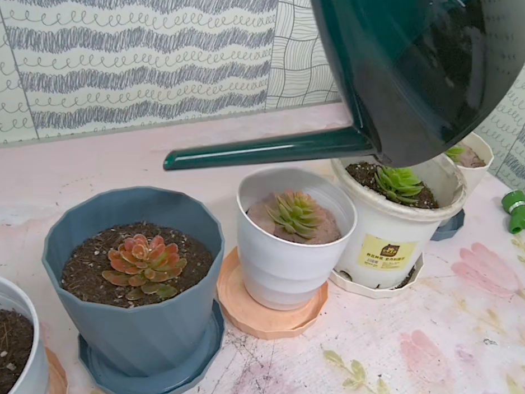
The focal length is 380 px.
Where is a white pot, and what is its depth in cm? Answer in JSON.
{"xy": [287, 269], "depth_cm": 37.4}
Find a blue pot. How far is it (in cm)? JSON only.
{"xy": [146, 339], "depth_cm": 29.7}
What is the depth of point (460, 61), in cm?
24.3
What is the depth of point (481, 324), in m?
0.500
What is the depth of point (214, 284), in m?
0.322
